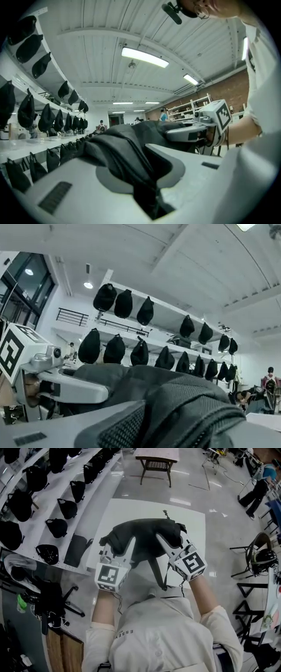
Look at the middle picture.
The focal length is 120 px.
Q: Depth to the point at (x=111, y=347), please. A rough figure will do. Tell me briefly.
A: The range from the camera to the point at (x=111, y=347) is 0.83 metres.
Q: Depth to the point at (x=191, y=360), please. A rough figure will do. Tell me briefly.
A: The range from the camera to the point at (x=191, y=360) is 1.35 metres.
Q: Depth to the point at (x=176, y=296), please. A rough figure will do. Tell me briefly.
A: The range from the camera to the point at (x=176, y=296) is 2.55 metres.
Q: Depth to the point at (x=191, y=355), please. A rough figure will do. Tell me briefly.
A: The range from the camera to the point at (x=191, y=355) is 1.18 metres.
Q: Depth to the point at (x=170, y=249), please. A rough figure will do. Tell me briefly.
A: The range from the camera to the point at (x=170, y=249) is 1.32 metres.
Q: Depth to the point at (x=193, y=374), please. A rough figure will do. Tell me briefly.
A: The range from the camera to the point at (x=193, y=374) is 1.10 metres.
